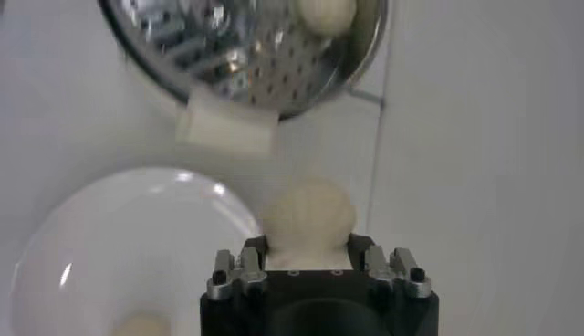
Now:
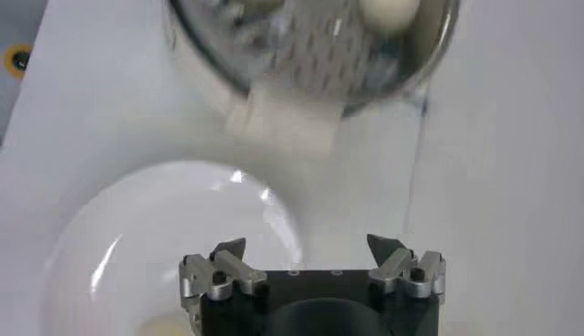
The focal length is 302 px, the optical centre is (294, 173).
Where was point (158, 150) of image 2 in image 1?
[121, 155]
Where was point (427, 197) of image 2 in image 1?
[388, 189]
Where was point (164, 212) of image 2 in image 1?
[130, 214]
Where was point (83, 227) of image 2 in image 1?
[50, 232]
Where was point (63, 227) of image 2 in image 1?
[30, 233]
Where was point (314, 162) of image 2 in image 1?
[275, 161]
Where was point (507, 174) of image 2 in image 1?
[466, 165]
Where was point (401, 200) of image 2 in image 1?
[363, 193]
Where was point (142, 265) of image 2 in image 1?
[110, 264]
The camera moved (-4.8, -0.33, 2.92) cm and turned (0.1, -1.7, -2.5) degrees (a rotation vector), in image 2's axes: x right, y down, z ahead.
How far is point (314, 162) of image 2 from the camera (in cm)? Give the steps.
Match in image 1: (275, 161)
Lens distortion: small
With the camera's turn undone = (275, 161) rotated by (-0.1, 1.7, 2.5) degrees = (285, 161)
Disparity in x = 285 - 314 = -29 px
Pixels from centre = 285 - 294 = -9 px
Depth = (focal length * move right - pixels from centre * move ahead) / disparity = (302 * (-4.8) - (-9) * 2.92) / (-29) = (-1449.6 - (-26.28)) / (-29) = -1423.32 / (-29) = 49.1 cm
